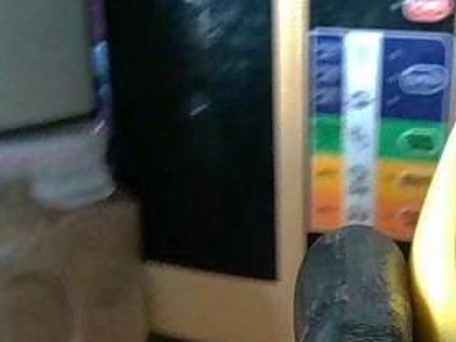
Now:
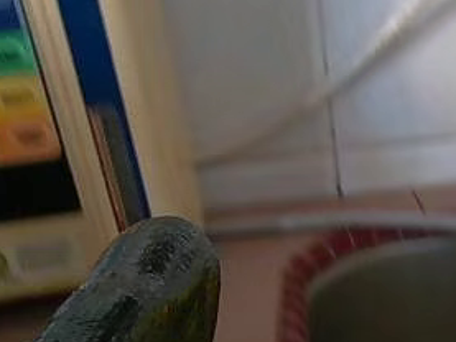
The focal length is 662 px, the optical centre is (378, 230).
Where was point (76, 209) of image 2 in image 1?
hidden
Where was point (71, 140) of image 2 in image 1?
hidden
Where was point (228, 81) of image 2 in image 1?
out of view
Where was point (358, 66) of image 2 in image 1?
out of view
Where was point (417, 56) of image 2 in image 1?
out of view
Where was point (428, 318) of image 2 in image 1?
out of view
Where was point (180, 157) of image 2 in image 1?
out of view
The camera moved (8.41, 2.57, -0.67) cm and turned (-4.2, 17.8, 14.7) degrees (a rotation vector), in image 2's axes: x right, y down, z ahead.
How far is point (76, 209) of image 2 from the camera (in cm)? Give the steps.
Match in image 1: hidden, so can't triangulate
Depth ≈ 33.6 cm
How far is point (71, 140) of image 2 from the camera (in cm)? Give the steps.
Match in image 1: hidden, so can't triangulate
Depth ≈ 32.4 cm
